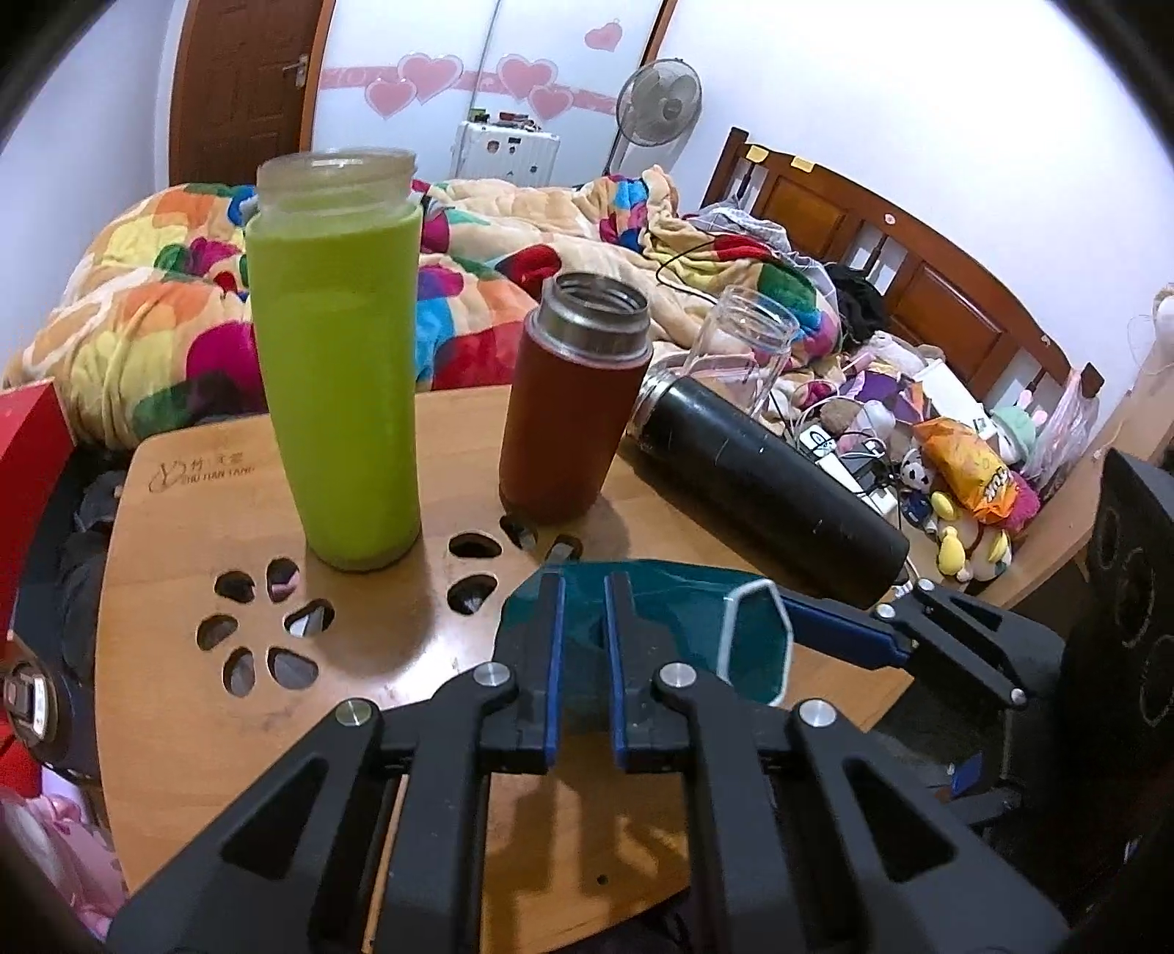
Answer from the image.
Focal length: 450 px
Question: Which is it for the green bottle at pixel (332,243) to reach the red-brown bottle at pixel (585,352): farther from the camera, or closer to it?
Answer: farther

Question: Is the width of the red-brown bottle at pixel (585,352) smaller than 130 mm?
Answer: yes

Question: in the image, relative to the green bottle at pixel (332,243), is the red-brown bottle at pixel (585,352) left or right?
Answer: right

